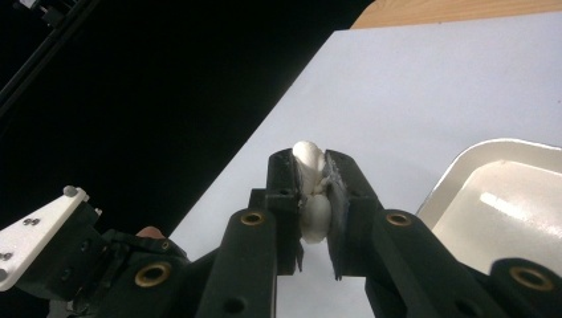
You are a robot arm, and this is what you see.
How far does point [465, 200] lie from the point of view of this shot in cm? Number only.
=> 21.2
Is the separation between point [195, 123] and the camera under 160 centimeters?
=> yep
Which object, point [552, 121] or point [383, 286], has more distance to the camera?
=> point [552, 121]
